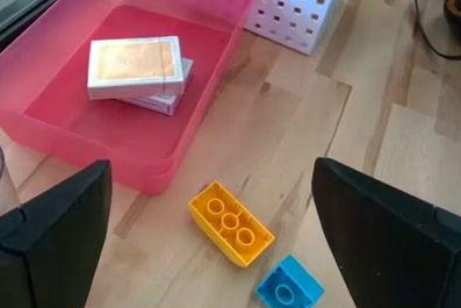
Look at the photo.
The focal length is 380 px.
Query: Determine the axial distance between the fingertips and the blue brick at pixel (287, 285). In cm, please. No need to be exact. Just the number.
Result: 10
Query: Horizontally speaking, is the blue brick at pixel (287, 285) right of the tool tip? True or false?
Result: true
Query: fingertip offset to the yellow-orange brick at pixel (233, 224) in gripper frame? In cm, please. No need to be exact. Just the number. Positive means left and down and forward.
Result: (-3, 13, 15)
Query: How much farther forward along the gripper's pointing direction is the pink tray at pixel (191, 0) than the fingertips? In cm, please. No need to be exact. Just the number.
Result: 38
Query: Would the jaws have to travel up or down in the wrist-cam image to be aimed directly at the blue brick at pixel (287, 285)?
Result: down
